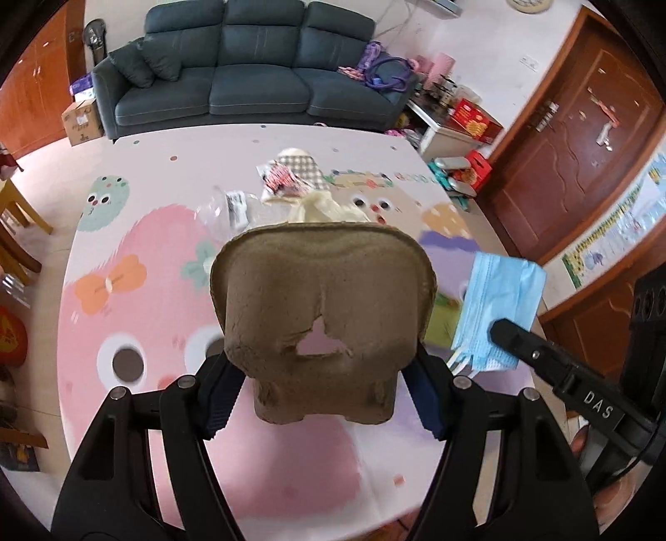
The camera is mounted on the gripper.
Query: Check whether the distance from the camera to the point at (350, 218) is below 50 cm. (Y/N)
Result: Y
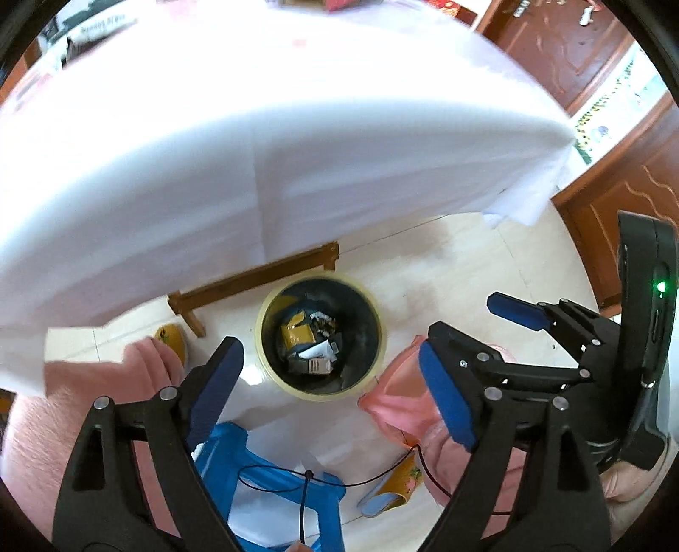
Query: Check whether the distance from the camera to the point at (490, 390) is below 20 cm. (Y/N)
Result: Y
